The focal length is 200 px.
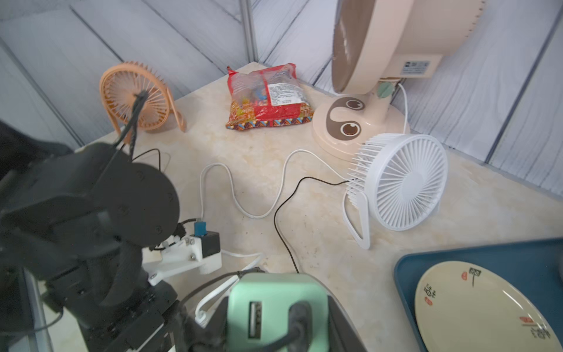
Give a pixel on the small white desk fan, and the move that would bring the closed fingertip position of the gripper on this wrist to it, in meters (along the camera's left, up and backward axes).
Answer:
(402, 183), offset (-0.166, 0.050, -0.170)

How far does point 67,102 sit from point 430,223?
0.79m

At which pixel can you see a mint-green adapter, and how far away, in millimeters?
(274, 292), 78 millimeters

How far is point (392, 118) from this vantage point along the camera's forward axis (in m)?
0.43

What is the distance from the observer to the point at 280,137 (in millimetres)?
453

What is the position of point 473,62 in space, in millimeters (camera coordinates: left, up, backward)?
(-347, 201, -351)

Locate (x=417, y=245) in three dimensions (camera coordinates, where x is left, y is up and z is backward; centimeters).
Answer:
(-21.3, -8.9, -30.1)

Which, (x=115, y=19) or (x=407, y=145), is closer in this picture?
(x=407, y=145)

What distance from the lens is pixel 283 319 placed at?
75 mm

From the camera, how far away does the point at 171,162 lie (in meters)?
0.42

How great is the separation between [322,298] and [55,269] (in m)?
0.19

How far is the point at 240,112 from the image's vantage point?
0.45 m

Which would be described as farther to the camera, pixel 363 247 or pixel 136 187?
pixel 363 247

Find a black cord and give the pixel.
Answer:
(275, 225)

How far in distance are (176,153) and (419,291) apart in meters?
0.49

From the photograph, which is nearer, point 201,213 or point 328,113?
point 201,213

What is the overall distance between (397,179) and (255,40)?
66.9 cm

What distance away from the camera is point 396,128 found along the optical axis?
41.7cm

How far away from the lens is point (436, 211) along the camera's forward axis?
0.33 metres

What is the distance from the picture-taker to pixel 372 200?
25.8 cm
